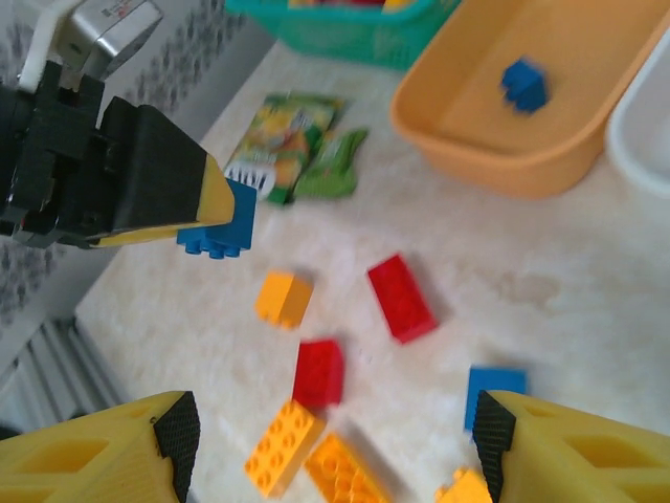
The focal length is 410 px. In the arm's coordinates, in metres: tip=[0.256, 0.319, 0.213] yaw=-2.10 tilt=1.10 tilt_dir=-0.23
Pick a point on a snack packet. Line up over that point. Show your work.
Snack packet: at (297, 147)
Spot straight below the gripper: (506, 476)
Offset right in the image ~ -0.145 m
Offset up in the image ~ 0.327 m
Image right, in the arm's axes = (cos(yaw), sin(yaw)) = (cos(-2.10), sin(-2.10)) = (-0.505, -0.863)
Image up, in the arm's axes = (-sin(yaw), cos(yaw)) = (0.863, -0.505)
Move = offset right * image right + offset up * image up = -0.145 * (-0.505, -0.863) + 0.327 * (0.863, -0.505) = (0.355, -0.040) m
Target = tip + move = (0.256, 0.319) + (0.355, -0.040) = (0.611, 0.279) m
Distance to move = sqrt(0.355**2 + (-0.040)**2) = 0.357 m
Lined up to begin with (within 0.02 m)? 0.357 >= 0.02, so no
